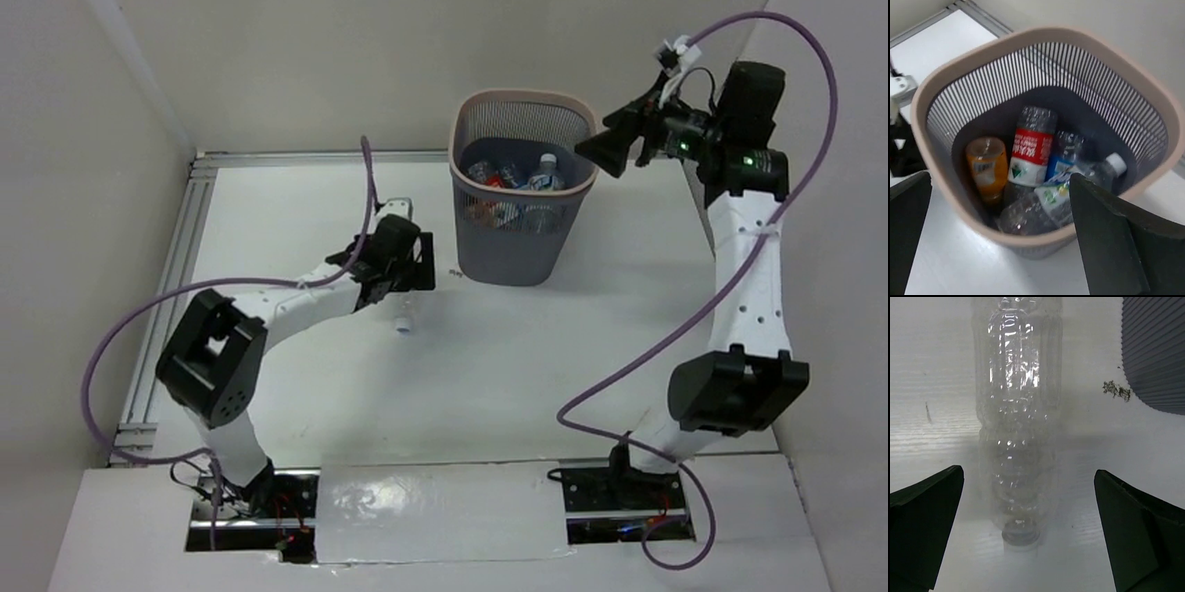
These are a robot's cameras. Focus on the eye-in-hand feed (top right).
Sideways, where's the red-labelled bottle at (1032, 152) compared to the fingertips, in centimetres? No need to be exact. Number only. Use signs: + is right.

4

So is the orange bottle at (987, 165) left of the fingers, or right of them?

left

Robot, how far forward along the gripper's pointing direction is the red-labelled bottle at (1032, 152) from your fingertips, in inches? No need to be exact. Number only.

7

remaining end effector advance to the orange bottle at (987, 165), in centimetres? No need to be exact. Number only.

16

